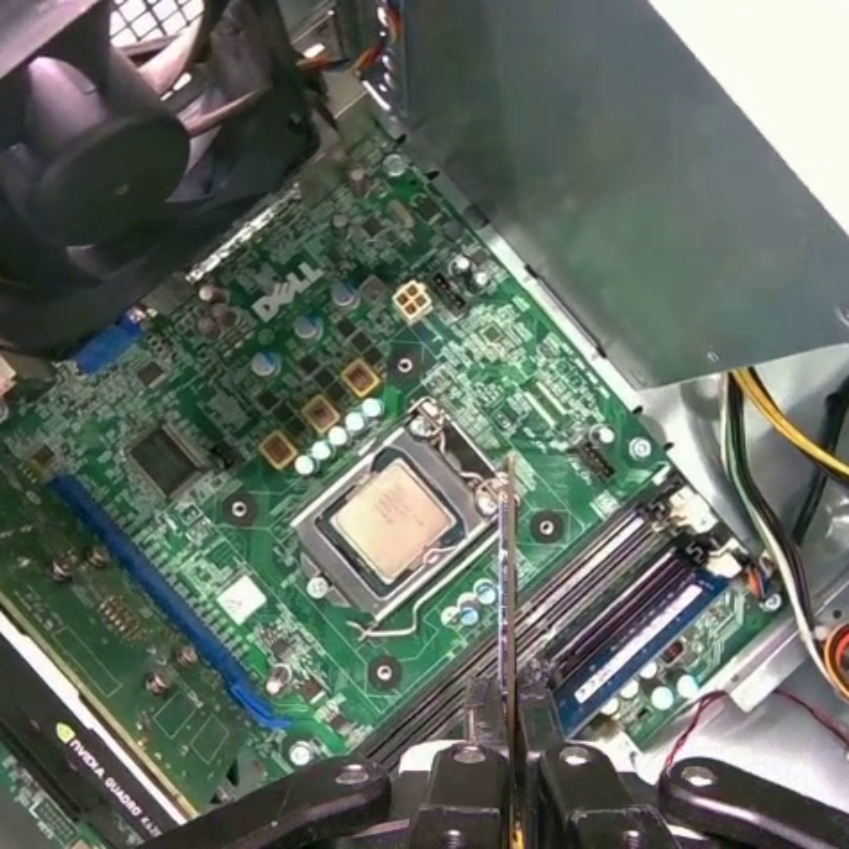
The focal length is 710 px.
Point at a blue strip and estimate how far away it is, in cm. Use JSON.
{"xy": [67, 487], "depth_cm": 22.9}
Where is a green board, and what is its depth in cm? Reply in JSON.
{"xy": [508, 379], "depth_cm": 25.0}
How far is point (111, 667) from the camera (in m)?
0.182
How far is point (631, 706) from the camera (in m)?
0.245
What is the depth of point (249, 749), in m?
0.218
